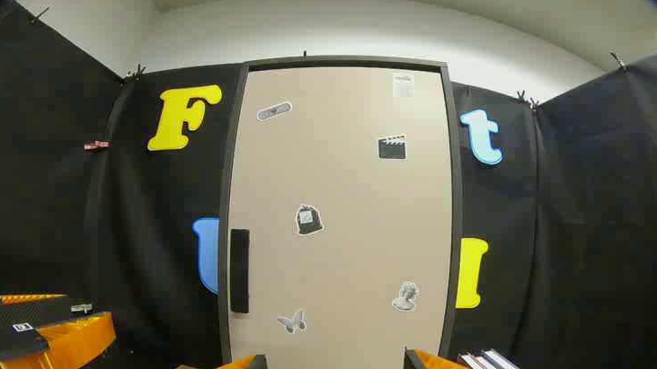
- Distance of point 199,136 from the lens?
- Point 199,136 sits about 0.968 m away.
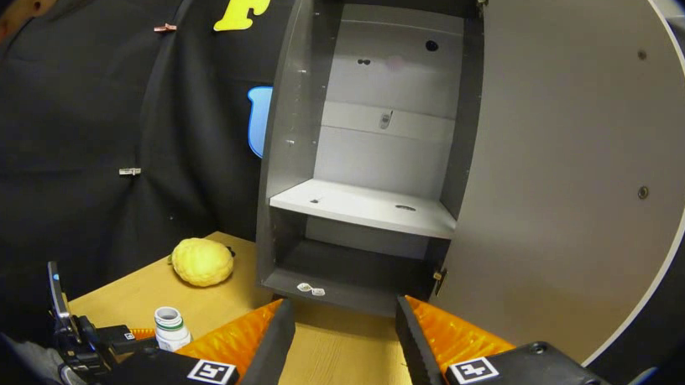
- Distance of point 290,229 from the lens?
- Point 290,229 sits about 0.644 m away.
